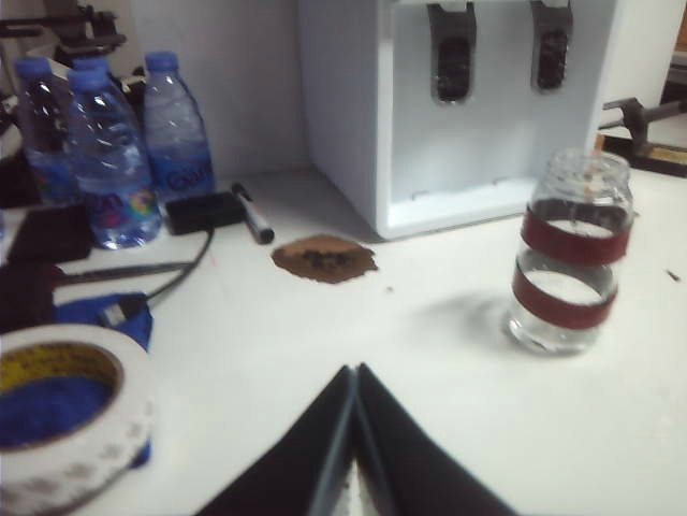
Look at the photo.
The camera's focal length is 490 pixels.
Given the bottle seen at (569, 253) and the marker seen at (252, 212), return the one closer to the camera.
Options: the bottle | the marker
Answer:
the bottle
